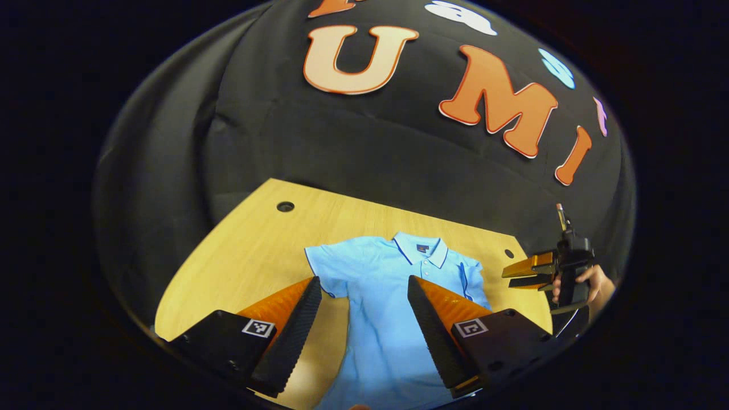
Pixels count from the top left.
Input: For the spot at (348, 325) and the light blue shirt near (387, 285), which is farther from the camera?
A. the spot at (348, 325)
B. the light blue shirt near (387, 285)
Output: B
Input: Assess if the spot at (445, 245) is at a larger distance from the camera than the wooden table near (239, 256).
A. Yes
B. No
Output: A
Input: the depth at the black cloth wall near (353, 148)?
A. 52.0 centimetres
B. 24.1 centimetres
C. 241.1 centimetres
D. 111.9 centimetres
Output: A
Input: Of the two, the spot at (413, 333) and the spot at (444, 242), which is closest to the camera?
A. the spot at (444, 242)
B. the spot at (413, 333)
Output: B
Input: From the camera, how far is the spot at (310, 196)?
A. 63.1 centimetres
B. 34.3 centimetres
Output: A
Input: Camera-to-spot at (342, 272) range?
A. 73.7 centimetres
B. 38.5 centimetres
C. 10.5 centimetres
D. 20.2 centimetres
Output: B
